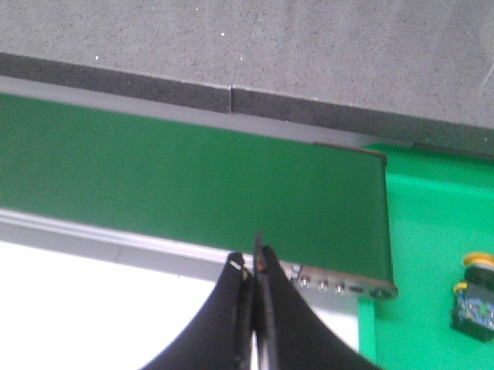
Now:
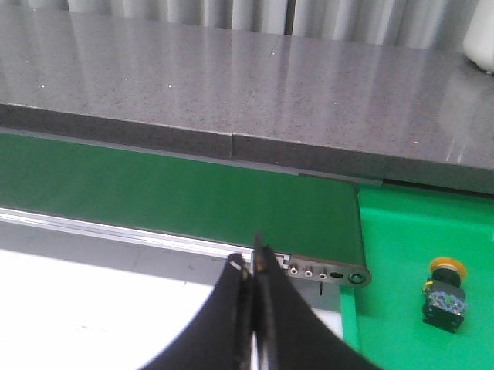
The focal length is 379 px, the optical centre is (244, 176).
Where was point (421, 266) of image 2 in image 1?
[452, 253]
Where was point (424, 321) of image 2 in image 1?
[451, 326]
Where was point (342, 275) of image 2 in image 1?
[363, 290]
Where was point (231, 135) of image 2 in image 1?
[230, 89]
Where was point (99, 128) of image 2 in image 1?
[69, 75]
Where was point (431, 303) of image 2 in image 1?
[464, 313]
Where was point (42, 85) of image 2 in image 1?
out of view
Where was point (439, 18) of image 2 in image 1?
out of view
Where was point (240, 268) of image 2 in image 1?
on the gripper
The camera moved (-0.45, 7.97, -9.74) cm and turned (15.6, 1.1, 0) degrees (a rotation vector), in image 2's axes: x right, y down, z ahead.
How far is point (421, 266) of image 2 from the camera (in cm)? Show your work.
Match in image 1: (452, 253)
Lens distortion: small
Corrected for the turn = (452, 253) rotated by (-15.6, -1.1, 0) degrees = (463, 368)
Disparity in y = 368 - 266 = 102 px
Pixels from centre = 368 - 176 = 192 px
Depth = (focal length · move down - pixels from centre · move ahead) / disparity = (379 · 7.97 - 192 · (-9.74)) / 102 = (3020.63 - (-1870.08)) / 102 = 4890.71 / 102 = 47.9 cm
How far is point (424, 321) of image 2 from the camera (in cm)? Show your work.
Match in image 1: (451, 326)
Lens distortion: small
Corrected for the turn = (451, 326) rotated by (-15.6, -1.1, 0) degrees = (475, 461)
Disparity in y = 461 - 321 = 140 px
Pixels from centre = 461 - 176 = 285 px
Depth = (focal length · move down - pixels from centre · move ahead) / disparity = (379 · 7.97 - 285 · (-9.74)) / 140 = (3020.63 - (-2775.9)) / 140 = 5796.53 / 140 = 41.4 cm
